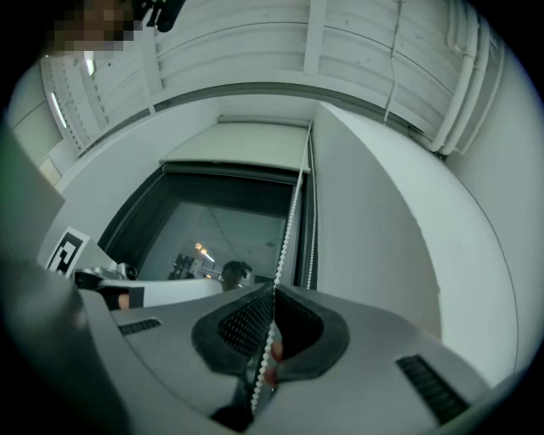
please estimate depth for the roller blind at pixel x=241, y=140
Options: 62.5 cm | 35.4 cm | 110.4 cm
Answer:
62.5 cm
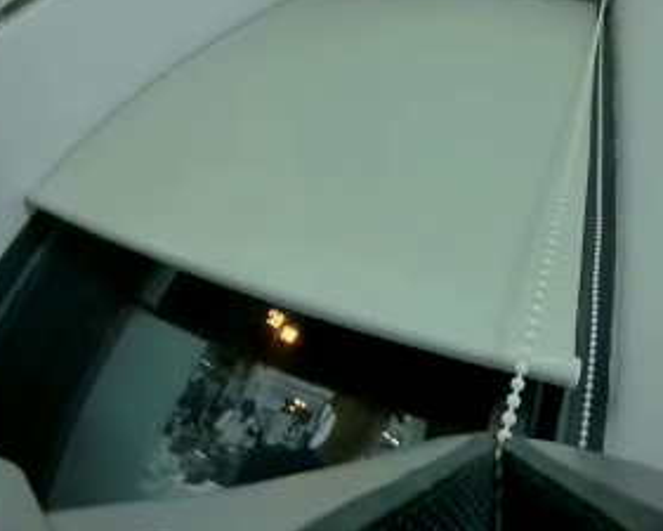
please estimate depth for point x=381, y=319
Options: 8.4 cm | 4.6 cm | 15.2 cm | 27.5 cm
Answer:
27.5 cm
